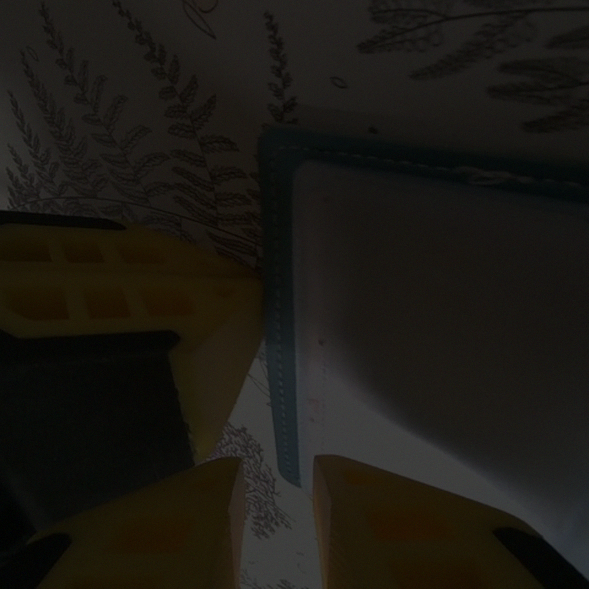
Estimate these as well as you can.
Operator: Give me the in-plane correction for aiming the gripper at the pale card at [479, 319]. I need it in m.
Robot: Right: 0.03m and up: 0.03m.
